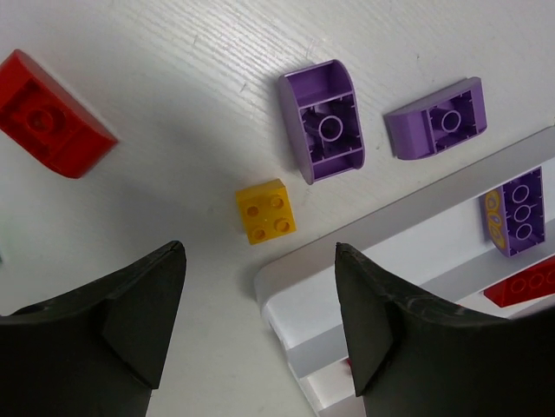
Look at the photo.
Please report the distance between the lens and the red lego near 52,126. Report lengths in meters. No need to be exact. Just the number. 0.17
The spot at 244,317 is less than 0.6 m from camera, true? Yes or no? Yes
